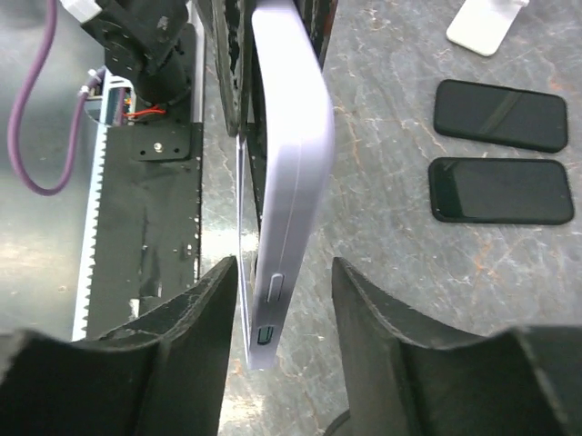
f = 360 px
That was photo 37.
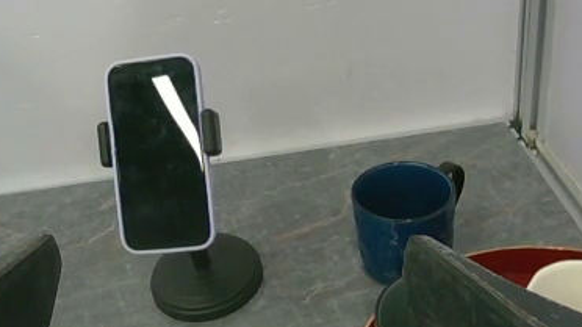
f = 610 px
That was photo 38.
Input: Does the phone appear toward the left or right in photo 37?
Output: right
